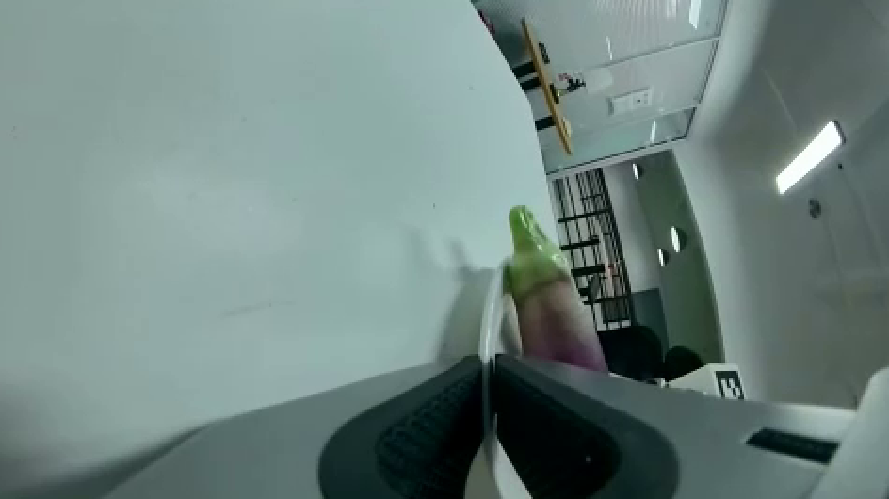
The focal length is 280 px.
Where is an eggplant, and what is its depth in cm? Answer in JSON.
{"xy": [552, 319], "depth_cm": 12.5}
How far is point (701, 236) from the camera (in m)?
3.156
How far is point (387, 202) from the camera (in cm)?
10.3
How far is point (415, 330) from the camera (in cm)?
9.9
